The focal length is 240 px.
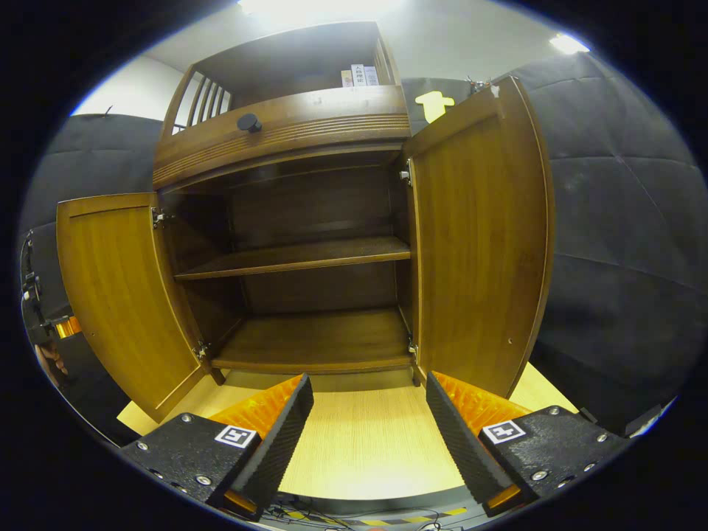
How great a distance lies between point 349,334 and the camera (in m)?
0.620

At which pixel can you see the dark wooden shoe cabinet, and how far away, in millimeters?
(307, 125), 328 millimeters

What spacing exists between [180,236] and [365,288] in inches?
22.66

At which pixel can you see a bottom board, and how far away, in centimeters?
(321,340), 60.1 centimeters

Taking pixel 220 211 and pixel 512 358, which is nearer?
pixel 512 358

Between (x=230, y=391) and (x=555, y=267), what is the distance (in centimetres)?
118.6

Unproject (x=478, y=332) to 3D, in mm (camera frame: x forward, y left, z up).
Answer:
(232, -141, -87)

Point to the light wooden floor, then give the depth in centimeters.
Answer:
(366,442), 35.5 centimeters

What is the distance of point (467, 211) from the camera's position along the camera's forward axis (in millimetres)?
227

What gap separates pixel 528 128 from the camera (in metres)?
0.101

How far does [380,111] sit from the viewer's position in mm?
325

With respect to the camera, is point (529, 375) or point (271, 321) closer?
point (529, 375)

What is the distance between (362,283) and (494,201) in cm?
60.6

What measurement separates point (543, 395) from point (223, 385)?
89.0 cm

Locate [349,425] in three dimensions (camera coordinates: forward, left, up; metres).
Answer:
(0.410, 0.017, -0.401)

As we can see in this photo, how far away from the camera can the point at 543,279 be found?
5.00 inches

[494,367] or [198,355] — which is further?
[198,355]

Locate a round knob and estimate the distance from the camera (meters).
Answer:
[248,121], 0.289 meters

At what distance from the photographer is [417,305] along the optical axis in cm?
44.5

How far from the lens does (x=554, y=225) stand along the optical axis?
11.4cm

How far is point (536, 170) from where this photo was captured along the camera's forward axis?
0.365 feet
